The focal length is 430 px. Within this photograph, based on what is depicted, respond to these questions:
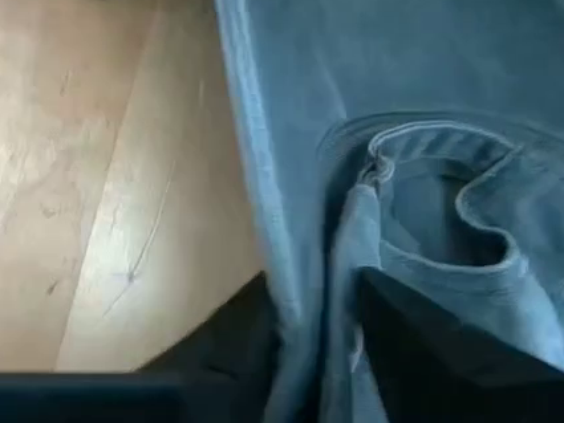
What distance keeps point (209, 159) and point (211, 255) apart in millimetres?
29

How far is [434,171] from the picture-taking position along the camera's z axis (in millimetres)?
154

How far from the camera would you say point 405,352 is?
7.6 cm

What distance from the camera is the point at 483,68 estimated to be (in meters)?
0.164

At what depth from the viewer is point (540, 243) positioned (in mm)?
155

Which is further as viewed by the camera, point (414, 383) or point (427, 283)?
point (427, 283)

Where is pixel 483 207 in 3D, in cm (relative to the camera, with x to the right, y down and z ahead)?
(7.3, -0.1, 15.6)

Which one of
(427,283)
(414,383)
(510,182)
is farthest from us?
(510,182)

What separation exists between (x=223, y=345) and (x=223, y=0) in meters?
0.071

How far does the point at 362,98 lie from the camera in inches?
5.86

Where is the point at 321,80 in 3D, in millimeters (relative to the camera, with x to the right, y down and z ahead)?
(13, -43, 141)

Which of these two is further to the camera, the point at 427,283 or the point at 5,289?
the point at 427,283

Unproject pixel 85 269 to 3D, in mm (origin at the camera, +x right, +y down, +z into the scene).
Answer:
(-47, 14, 101)

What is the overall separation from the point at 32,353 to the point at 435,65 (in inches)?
6.21

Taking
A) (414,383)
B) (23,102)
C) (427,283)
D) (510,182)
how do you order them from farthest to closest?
(510,182)
(427,283)
(23,102)
(414,383)

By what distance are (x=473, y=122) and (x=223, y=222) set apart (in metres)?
0.099

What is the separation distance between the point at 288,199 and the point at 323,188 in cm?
3.2

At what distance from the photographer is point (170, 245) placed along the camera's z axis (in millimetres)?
115

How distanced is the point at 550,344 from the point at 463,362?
0.324 feet

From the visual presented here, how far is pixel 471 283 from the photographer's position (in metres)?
0.129

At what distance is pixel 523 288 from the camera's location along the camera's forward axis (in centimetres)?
13.4

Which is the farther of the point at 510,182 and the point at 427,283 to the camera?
the point at 510,182

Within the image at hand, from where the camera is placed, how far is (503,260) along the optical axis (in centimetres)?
13.9
